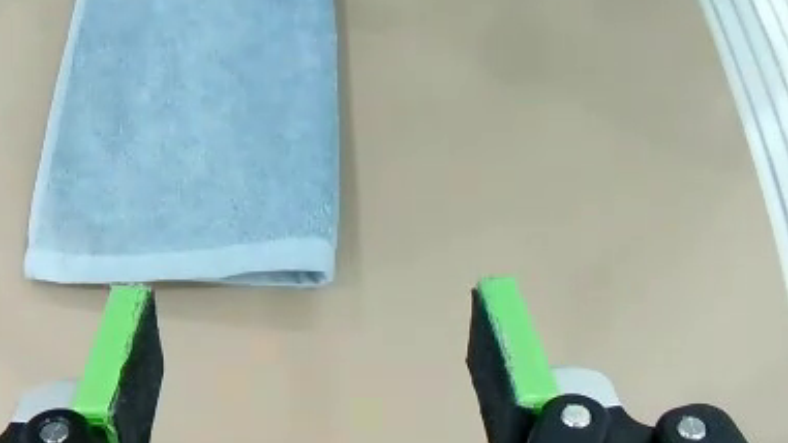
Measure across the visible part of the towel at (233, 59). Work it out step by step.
Actual span ≈ 17.8 cm
Endpoints: (63, 58), (336, 61)
Span in the image = √((336 − 63)² + (61 − 58)²) = 273 px
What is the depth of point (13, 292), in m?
0.39
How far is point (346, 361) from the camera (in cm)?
38.2
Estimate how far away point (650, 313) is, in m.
0.40
